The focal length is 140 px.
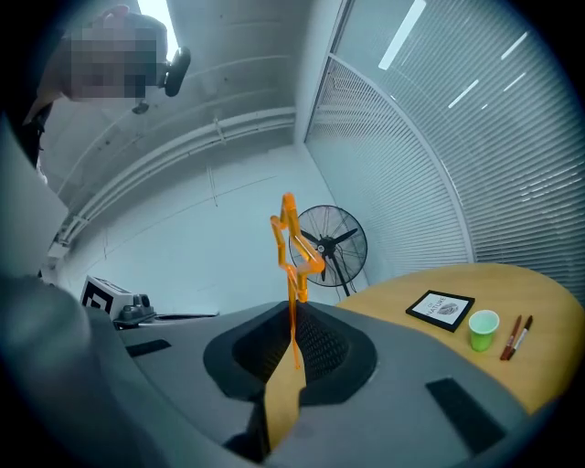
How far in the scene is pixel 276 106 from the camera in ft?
5.25

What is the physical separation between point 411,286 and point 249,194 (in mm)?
1804

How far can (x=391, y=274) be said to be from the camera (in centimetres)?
102.2

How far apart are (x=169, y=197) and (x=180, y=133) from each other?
36.45 inches

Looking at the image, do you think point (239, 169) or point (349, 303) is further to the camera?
point (239, 169)

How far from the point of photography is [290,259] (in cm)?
160.0

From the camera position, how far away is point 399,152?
62.8cm

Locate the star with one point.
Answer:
[293, 242]

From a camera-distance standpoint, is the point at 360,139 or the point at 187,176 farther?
the point at 187,176

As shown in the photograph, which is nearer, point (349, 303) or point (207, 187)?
point (349, 303)

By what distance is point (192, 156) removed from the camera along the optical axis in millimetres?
1722

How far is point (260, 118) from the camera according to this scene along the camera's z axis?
1398 millimetres

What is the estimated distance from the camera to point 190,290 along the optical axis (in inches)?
55.42

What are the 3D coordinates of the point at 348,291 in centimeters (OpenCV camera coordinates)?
(54.7, 57.8, 126.7)

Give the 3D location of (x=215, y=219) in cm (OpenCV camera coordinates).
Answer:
(-98.5, -16.7, 160.0)

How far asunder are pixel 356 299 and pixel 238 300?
4.355 ft

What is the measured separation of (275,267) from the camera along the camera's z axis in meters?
1.57

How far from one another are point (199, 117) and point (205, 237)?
1.64 m
